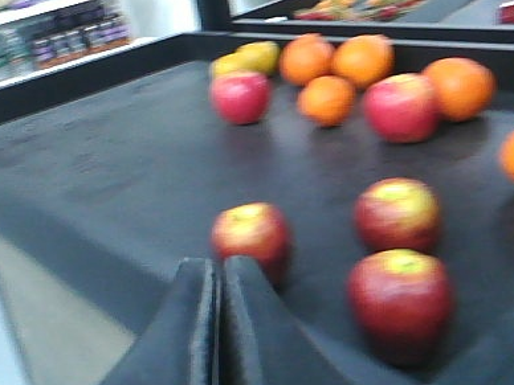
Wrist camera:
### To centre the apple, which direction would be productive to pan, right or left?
right

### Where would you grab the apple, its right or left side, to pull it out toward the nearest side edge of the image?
right

